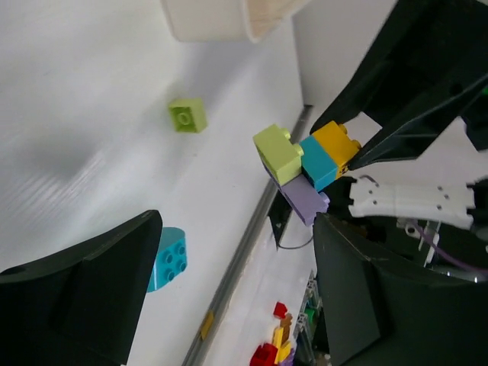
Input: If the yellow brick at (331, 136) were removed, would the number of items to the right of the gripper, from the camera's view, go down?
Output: Yes.
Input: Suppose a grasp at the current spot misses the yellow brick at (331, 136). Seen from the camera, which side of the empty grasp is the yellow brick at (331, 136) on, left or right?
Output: Right.
